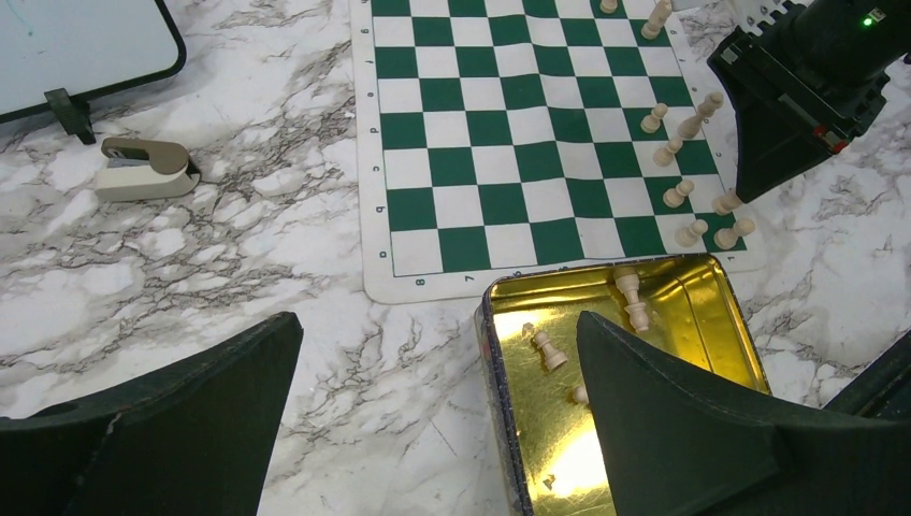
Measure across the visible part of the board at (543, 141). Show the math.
Actual size ≈ 33.4 cm
Edges: (358, 152), (721, 131)
Apparent size = √((721 − 358)² + (152 − 131)²) = 364 px
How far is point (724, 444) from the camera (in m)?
0.068
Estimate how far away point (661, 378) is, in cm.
9.0
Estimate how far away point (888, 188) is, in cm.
43.5
